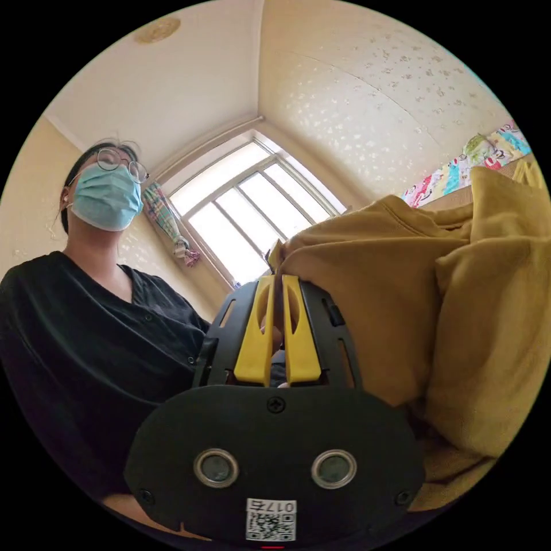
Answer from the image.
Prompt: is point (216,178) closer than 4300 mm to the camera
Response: yes

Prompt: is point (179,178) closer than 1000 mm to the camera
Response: no

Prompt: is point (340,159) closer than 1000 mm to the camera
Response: no

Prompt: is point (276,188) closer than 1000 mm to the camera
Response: no

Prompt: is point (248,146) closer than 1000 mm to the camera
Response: no

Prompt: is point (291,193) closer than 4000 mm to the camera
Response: yes

